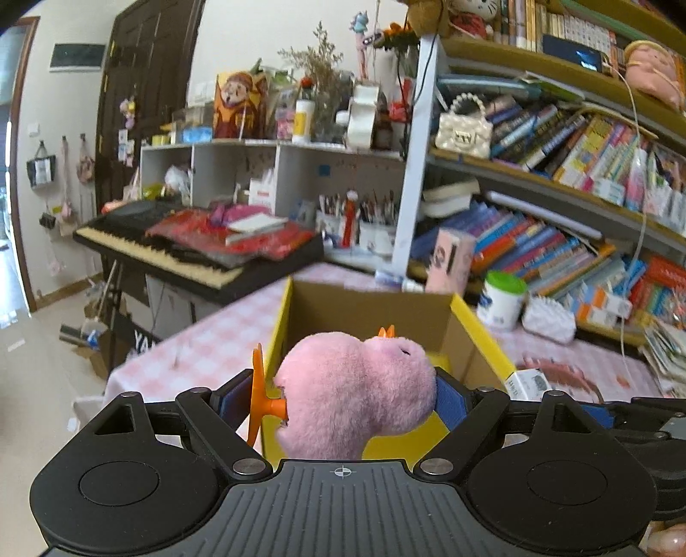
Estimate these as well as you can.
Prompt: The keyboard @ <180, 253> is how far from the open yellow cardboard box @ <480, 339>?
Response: Approximately 66.0 centimeters.

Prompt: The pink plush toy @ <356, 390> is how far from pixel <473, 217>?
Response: Approximately 73.0 centimeters.

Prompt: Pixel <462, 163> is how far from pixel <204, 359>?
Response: Approximately 67.6 centimeters.

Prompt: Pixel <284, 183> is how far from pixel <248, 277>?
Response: Approximately 41.5 centimeters.

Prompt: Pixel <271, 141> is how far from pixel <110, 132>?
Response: Approximately 172.2 centimeters.

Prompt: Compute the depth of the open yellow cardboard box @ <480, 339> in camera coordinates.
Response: Approximately 35.8 centimeters.

